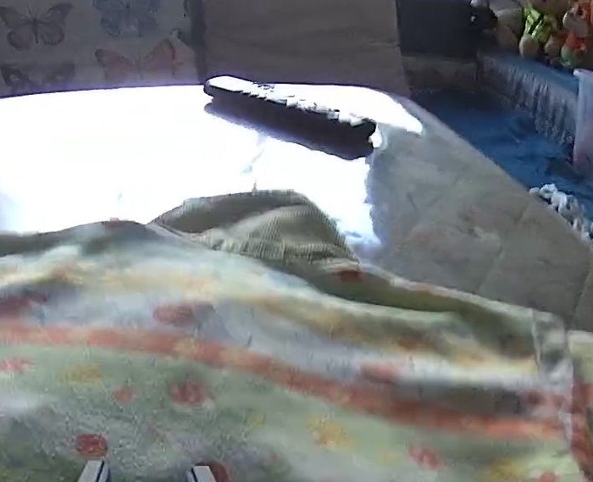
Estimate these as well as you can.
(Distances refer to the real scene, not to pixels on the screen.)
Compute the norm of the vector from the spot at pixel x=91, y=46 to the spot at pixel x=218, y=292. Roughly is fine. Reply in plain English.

The spot at pixel x=91, y=46 and the spot at pixel x=218, y=292 sit about 161 cm from each other.

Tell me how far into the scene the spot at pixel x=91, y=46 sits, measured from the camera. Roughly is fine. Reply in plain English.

The range from the camera to the spot at pixel x=91, y=46 is 165 cm.

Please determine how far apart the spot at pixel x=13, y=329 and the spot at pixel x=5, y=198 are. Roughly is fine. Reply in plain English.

Measured in 3D, the distance from the spot at pixel x=13, y=329 to the spot at pixel x=5, y=198 is 18 cm.

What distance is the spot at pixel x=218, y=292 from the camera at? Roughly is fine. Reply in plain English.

The image puts the spot at pixel x=218, y=292 at a depth of 24 cm.

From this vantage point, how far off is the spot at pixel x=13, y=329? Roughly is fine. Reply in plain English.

The spot at pixel x=13, y=329 has a depth from the camera of 21 cm.

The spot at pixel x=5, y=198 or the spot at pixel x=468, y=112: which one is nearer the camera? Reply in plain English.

Of the spot at pixel x=5, y=198 and the spot at pixel x=468, y=112, the shallower in depth is the spot at pixel x=5, y=198.

